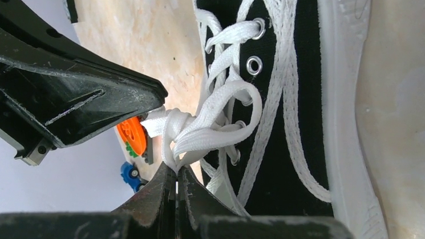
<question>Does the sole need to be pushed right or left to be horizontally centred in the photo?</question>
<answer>Left</answer>
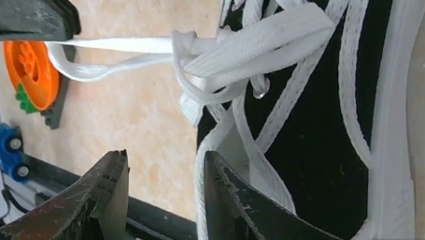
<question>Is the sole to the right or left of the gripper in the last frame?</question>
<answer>Right</answer>
